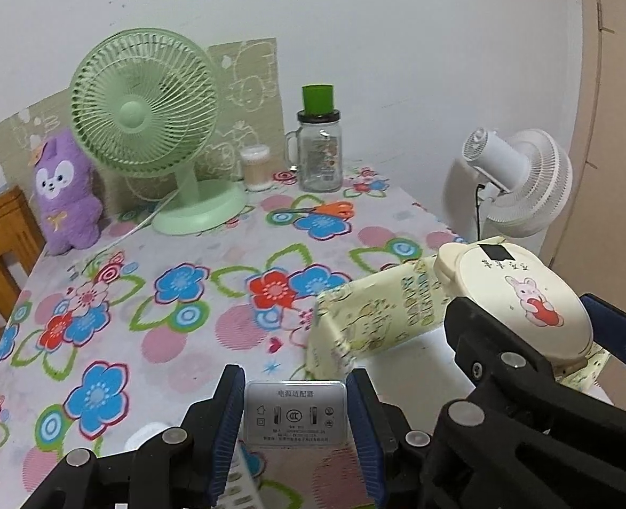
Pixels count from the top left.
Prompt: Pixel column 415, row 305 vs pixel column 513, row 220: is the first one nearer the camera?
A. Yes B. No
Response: A. Yes

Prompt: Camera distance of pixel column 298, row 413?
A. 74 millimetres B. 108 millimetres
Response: B. 108 millimetres

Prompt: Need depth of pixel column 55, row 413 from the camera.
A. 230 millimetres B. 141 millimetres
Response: A. 230 millimetres

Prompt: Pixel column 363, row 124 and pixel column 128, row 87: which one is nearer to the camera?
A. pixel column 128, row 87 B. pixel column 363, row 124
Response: A. pixel column 128, row 87

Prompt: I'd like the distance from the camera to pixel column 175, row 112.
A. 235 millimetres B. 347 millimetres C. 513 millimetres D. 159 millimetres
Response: B. 347 millimetres

